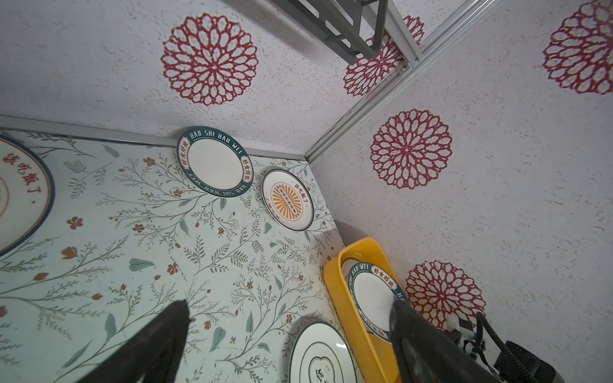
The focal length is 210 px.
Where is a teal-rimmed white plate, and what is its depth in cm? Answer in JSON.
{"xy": [320, 359], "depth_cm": 43.3}
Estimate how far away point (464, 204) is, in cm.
52.7
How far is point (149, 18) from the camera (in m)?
0.299
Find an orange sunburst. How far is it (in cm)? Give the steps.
Pixel: (286, 198)
Endpoints: (279, 182), (294, 220)
Span in pixels = sqrt((294 - 279)**2 + (220 - 182)**2) = 41 px
Actual span ~ 11.0 cm
Depth = focal length * actual span / span in pixels = 210 * 11.0 / 41 = 56.3 cm
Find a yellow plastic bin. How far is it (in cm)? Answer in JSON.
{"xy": [373, 351], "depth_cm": 44.1}
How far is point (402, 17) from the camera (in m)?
0.455
